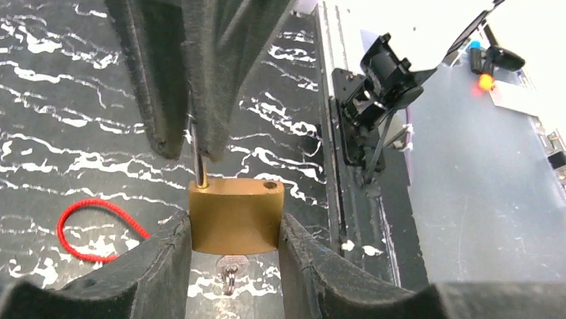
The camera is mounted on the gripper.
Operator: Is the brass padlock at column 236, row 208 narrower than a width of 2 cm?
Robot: No.
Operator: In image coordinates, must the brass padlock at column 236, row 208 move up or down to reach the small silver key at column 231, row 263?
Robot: Down.
